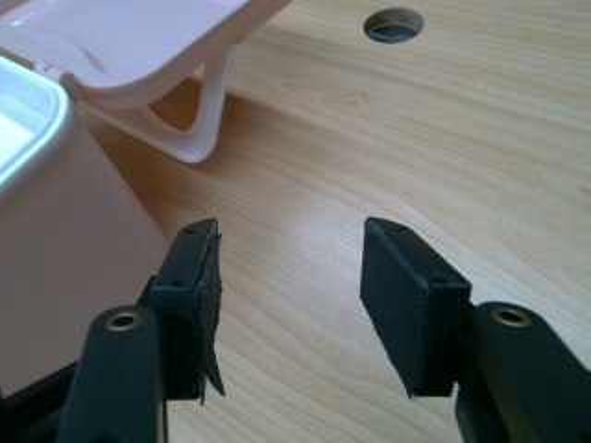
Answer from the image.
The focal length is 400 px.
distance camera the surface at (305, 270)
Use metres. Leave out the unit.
0.250
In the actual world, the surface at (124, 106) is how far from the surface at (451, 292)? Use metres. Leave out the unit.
0.182
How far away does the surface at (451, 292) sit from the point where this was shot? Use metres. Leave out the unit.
0.075
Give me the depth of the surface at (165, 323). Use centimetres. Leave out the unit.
7.2
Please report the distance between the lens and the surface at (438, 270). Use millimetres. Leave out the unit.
80
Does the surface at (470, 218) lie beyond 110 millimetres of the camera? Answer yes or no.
yes
